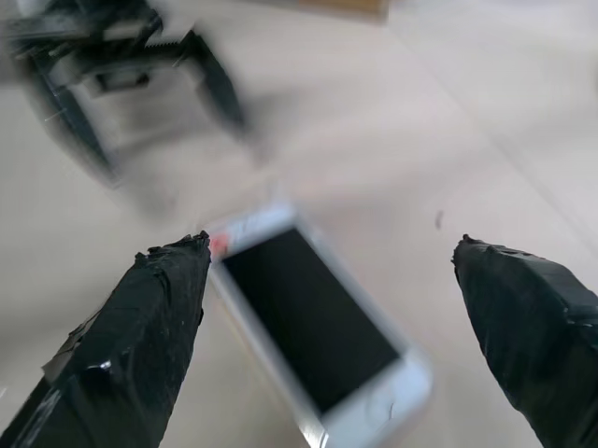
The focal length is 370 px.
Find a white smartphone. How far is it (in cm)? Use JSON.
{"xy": [351, 378], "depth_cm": 16.2}
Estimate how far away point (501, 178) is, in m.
0.252
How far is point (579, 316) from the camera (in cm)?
6.1
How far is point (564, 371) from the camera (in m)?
0.062
